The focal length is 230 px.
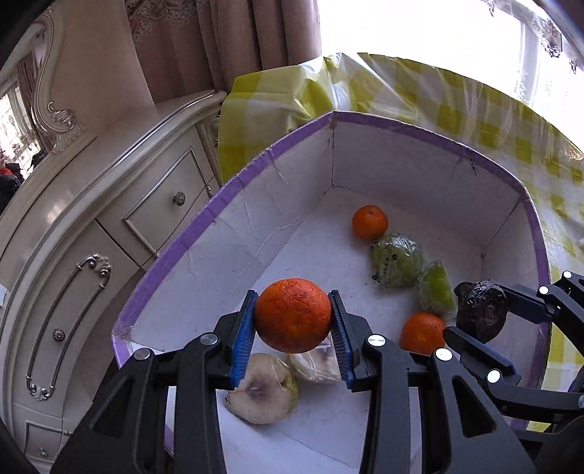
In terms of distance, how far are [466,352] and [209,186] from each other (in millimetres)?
550

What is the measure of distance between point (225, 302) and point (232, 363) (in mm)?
150

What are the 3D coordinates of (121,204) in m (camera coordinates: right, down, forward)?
(-0.283, -0.056, 0.296)

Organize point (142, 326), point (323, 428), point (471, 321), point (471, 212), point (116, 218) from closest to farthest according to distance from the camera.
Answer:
point (471, 321) < point (142, 326) < point (323, 428) < point (471, 212) < point (116, 218)

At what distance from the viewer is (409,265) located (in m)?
0.20

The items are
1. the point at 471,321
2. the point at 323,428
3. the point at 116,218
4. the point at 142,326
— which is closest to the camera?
the point at 471,321

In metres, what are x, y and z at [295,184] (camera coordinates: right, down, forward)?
(0.004, -0.056, 0.239)

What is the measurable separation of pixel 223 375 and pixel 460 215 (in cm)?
29.1

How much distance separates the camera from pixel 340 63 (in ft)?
0.92

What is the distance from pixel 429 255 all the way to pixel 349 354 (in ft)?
0.71

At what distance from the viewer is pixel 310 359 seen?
6.42 inches

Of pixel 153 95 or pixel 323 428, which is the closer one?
pixel 323 428

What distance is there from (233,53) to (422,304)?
52.8 cm

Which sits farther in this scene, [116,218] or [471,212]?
[116,218]

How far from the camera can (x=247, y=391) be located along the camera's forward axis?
150 millimetres

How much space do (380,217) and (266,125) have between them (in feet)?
0.52

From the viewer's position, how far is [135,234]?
1.127 feet

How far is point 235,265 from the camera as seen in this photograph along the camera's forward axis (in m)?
0.21

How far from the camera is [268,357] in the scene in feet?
0.54

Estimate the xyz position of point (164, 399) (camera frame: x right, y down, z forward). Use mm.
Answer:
(-49, 61, 59)

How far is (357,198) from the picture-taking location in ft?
0.98

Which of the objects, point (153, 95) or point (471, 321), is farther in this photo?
point (153, 95)

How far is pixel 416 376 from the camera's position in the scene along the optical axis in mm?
61
